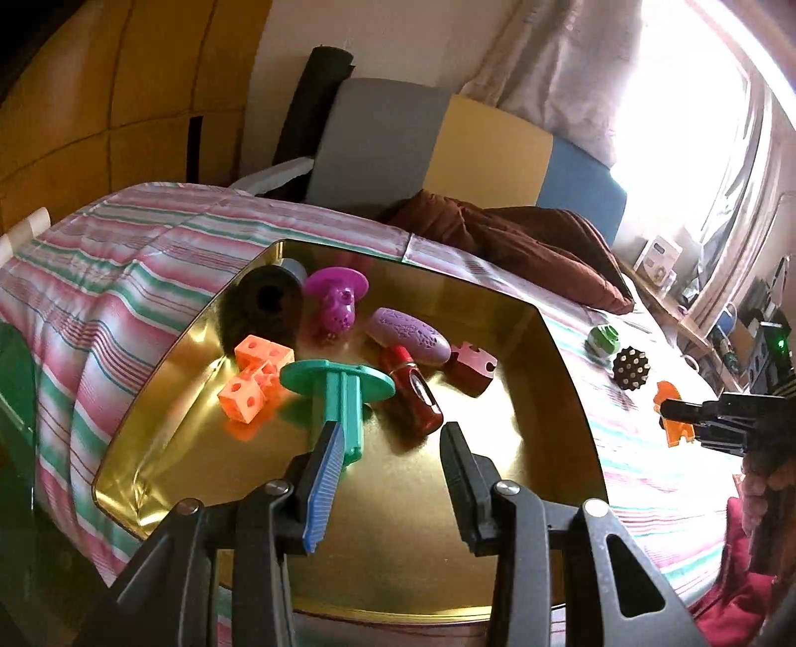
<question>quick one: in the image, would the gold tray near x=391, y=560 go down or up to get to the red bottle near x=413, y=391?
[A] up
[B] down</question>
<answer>[A] up</answer>
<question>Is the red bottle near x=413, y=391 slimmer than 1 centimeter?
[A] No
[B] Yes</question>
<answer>[A] No</answer>
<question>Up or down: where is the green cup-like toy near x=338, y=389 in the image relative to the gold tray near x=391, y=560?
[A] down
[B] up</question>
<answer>[B] up</answer>
